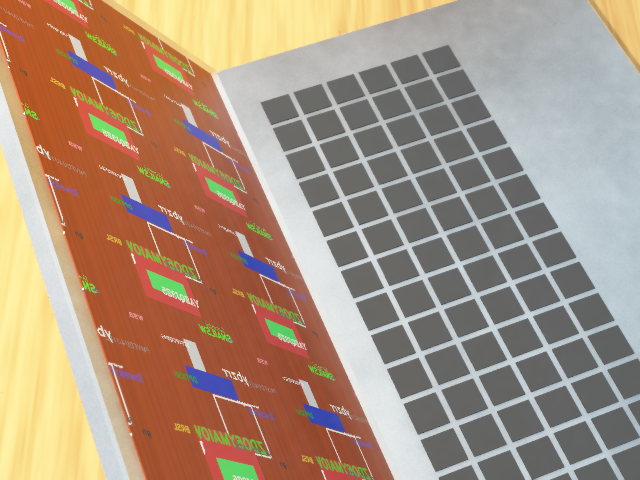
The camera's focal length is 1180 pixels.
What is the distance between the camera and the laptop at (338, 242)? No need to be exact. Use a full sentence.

From the viewpoint of this photo, the laptop at (338, 242) is 587 mm away.

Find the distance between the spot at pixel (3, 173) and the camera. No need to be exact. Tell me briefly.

The depth of the spot at pixel (3, 173) is 626 mm.

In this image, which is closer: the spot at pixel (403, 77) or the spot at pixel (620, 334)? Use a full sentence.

When the spot at pixel (403, 77) and the spot at pixel (620, 334) are compared by distance to the camera, the closer is the spot at pixel (620, 334).

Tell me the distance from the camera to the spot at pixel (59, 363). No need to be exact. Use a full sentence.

Along the camera's viewing axis, the spot at pixel (59, 363) is 566 mm out.

